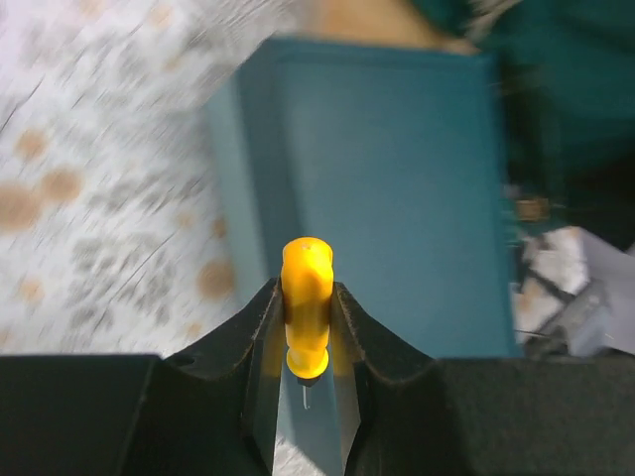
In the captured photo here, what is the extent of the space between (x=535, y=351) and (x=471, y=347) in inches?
16.54

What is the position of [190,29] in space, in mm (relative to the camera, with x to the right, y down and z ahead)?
(-120, -214, 389)

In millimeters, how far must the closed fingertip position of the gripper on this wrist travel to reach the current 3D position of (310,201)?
135

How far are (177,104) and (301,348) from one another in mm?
322

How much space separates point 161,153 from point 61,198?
0.096 m

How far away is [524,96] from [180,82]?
42.1cm

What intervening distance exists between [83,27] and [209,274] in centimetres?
24.9

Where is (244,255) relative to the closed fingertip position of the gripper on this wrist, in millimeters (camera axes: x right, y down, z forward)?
(-57, -6, 201)

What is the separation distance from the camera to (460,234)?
363 mm

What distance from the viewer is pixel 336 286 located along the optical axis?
0.134 metres

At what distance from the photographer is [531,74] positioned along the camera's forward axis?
1.541 ft

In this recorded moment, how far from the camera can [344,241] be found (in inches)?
11.49

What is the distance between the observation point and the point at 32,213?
31.7 cm

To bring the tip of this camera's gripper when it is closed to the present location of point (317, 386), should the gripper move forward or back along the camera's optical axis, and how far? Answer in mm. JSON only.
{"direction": "forward", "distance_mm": 133}

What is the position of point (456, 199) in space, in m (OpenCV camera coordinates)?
(0.137, -0.039, 0.360)

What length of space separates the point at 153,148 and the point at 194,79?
3.32 inches

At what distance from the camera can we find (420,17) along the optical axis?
1.728 feet

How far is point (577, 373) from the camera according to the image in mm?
33

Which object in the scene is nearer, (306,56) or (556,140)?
(306,56)

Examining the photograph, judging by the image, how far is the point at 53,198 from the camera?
0.325m

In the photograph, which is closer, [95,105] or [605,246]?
[95,105]

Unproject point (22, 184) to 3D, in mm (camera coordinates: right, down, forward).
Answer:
(-235, -46, 314)

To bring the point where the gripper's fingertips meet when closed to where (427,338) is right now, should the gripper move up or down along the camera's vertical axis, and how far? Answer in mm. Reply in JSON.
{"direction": "down", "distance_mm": 66}

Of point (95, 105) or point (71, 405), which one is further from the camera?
point (95, 105)

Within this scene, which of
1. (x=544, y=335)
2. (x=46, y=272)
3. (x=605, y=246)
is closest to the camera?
(x=46, y=272)

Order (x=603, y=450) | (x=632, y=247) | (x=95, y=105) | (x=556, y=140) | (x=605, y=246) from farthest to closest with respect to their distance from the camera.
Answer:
(x=605, y=246), (x=556, y=140), (x=632, y=247), (x=95, y=105), (x=603, y=450)

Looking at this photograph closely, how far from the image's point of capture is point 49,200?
1.061 feet
